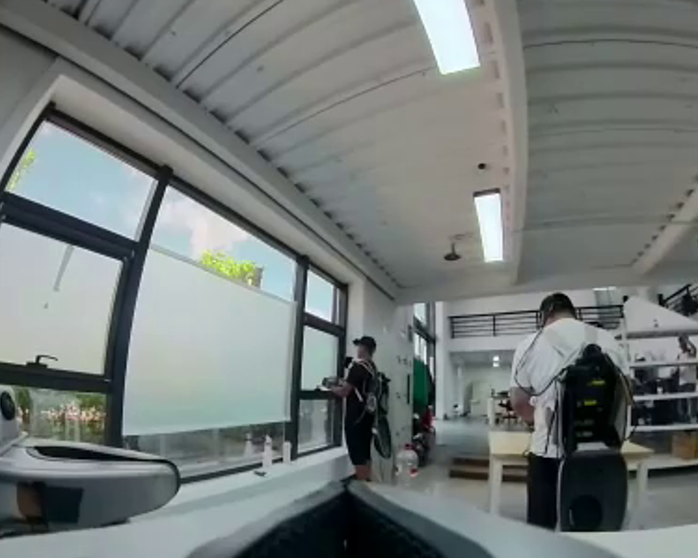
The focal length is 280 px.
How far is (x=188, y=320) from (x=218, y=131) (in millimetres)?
1348

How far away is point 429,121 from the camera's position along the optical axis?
6.027 ft

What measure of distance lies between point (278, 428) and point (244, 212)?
2000mm

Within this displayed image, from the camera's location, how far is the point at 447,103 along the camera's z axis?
1685mm

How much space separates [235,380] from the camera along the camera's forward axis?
6.832 feet

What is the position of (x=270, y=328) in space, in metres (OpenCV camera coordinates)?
(-0.739, 0.449, 2.558)

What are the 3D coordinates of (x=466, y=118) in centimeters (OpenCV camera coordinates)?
(76.3, -110.3, 176.0)

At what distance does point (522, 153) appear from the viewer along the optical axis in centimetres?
173.4

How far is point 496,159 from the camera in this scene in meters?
2.049

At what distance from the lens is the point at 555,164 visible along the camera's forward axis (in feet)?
6.445

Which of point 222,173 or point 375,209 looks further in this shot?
point 375,209

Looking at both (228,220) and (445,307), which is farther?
(445,307)

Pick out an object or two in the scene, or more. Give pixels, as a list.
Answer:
- black backpack (570, 411)

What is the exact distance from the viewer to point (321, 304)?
134.43 inches

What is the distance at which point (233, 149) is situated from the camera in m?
1.934

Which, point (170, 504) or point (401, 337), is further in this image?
point (401, 337)

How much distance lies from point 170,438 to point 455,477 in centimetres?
316.5

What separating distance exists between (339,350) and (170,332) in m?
2.178
